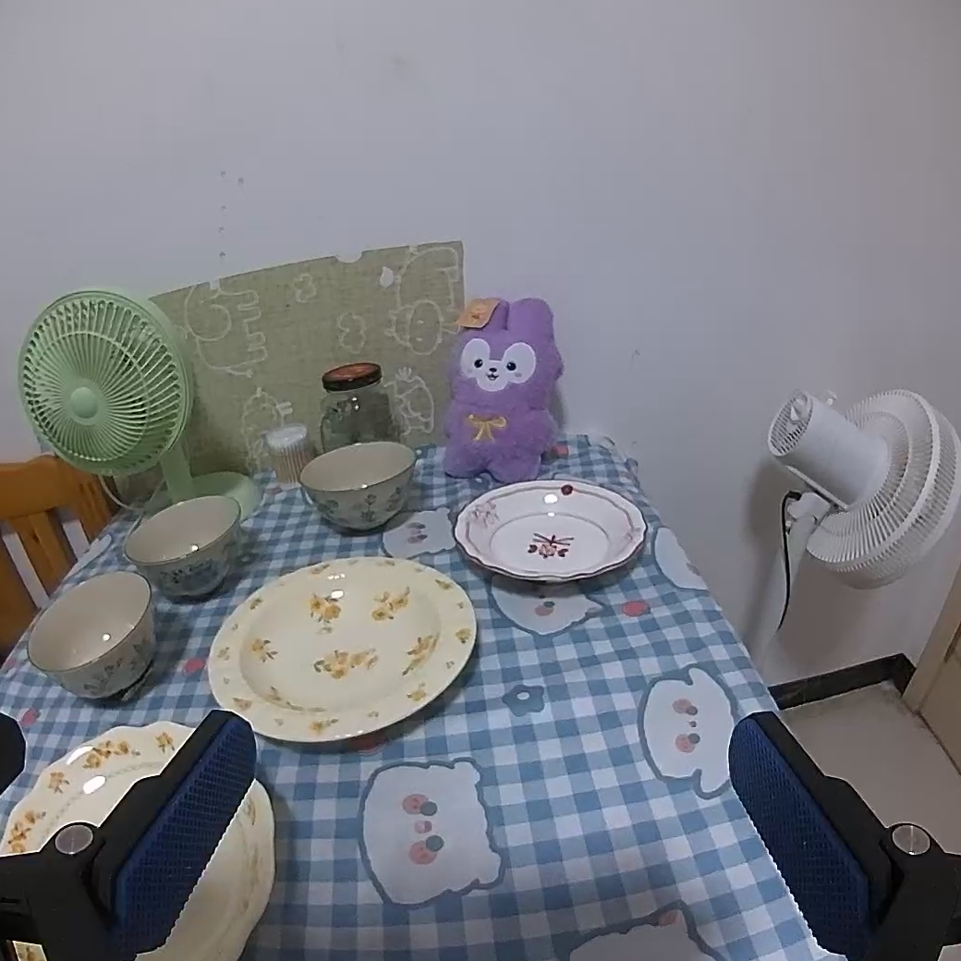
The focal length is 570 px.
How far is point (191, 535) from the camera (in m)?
0.537
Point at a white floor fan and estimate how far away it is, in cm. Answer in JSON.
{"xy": [878, 468], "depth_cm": 61.3}
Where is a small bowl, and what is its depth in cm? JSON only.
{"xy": [92, 638], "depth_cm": 40.9}
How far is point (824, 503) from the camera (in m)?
0.679
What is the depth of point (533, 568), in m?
0.513
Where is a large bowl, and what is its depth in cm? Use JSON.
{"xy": [365, 489], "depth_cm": 52.9}
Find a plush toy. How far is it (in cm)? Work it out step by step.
Pixel: (498, 421)
Endpoints: (453, 383), (551, 393)
Apparent size = sqrt((551 - 453)^2 + (393 - 383)^2) = 99 px
Actual size ≈ 11.5 cm
Distance from the camera = focal length * actual size / apparent size = 570 * 11.5 / 99 = 66.2 cm
